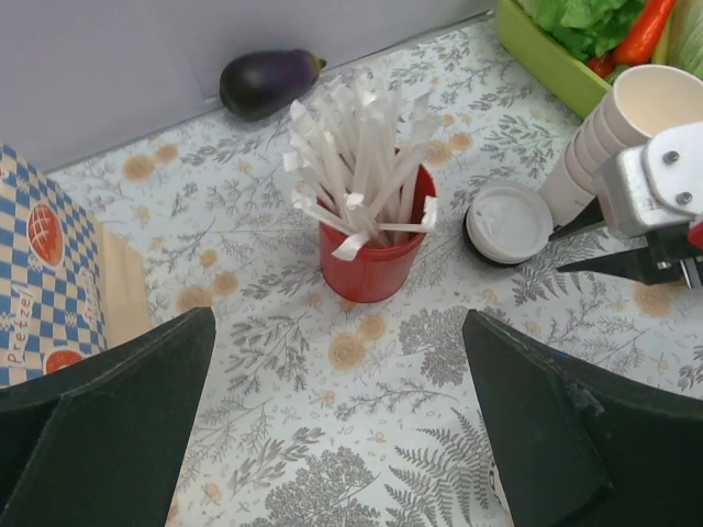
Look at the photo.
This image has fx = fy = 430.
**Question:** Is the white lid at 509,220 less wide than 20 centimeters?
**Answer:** yep

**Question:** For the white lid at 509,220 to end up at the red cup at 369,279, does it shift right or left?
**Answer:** left

